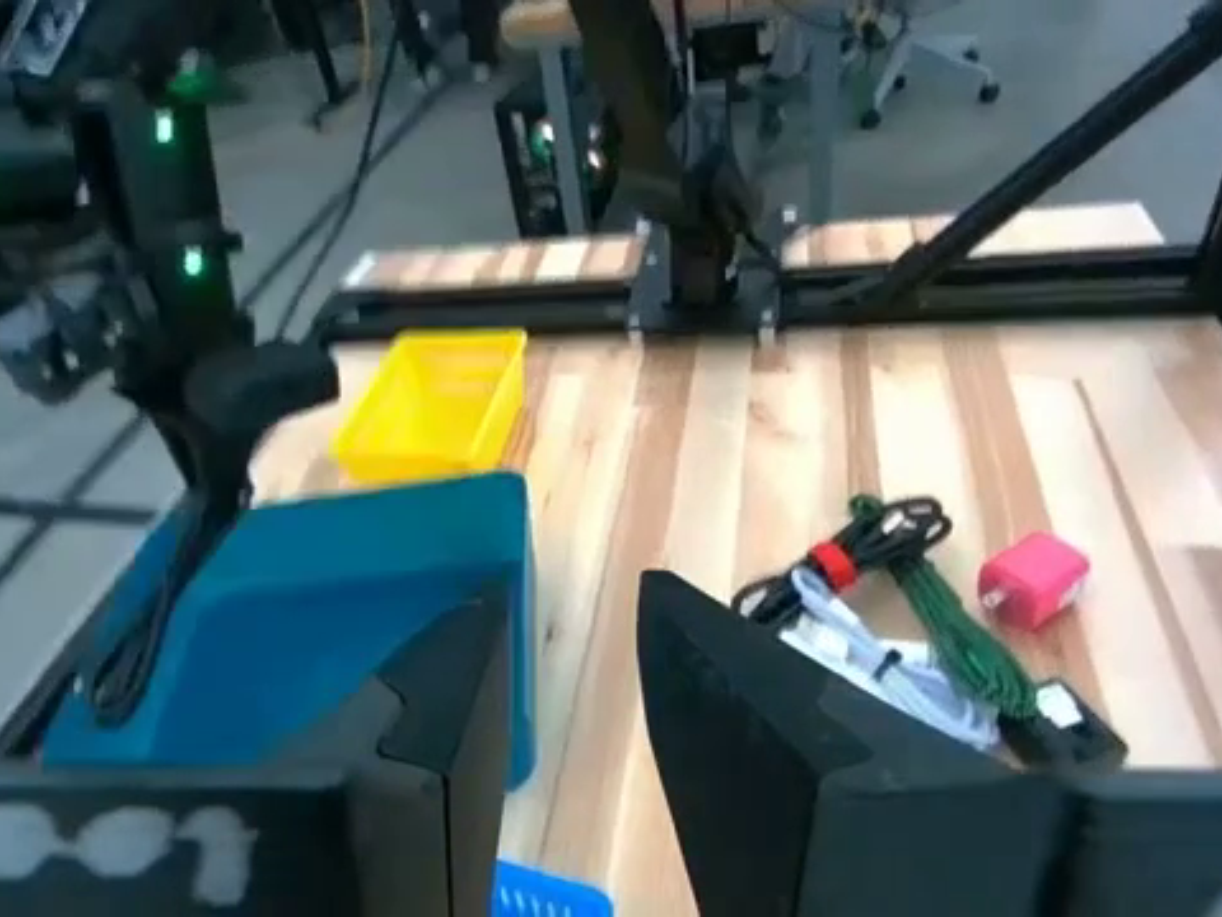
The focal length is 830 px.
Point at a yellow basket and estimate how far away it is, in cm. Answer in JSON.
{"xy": [431, 421], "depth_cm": 69.0}
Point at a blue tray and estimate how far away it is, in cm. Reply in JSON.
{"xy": [334, 571], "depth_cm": 56.3}
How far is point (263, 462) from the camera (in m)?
0.690
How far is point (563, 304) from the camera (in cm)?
77.5
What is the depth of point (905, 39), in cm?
316.4
